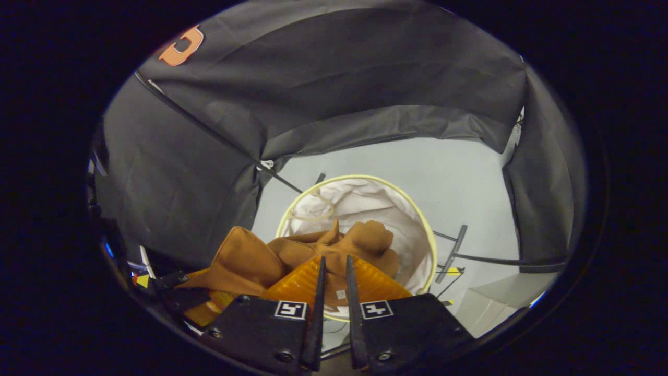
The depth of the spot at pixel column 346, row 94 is 697 millimeters.
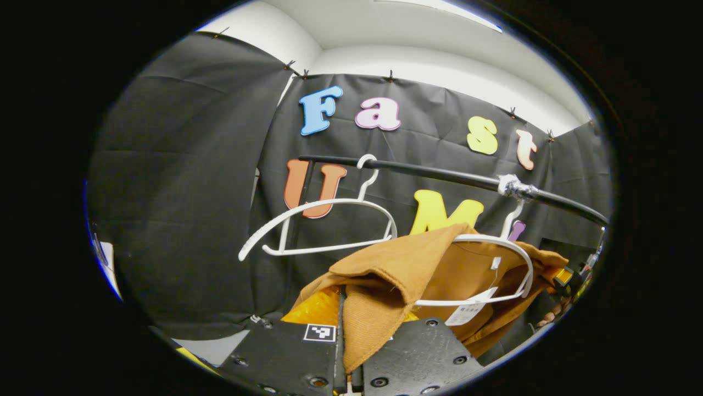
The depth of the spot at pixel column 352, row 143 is 782 millimeters.
